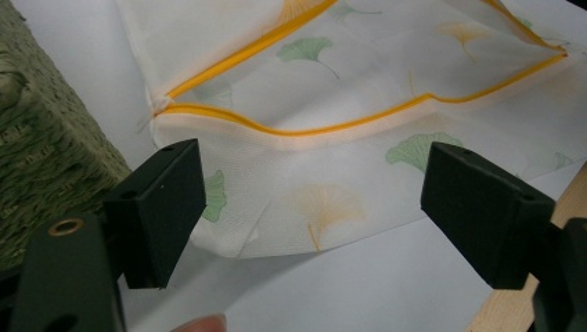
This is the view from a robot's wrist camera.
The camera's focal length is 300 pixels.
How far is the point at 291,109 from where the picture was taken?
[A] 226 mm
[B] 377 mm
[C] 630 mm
[A]
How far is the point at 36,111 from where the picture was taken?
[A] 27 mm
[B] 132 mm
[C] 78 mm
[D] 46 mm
[C]
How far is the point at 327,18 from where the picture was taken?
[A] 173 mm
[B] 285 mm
[B]
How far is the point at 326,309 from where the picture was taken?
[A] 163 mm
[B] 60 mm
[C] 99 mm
[A]
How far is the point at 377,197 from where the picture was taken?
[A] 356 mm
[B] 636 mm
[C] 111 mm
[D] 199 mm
[D]
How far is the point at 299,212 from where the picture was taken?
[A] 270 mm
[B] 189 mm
[B]
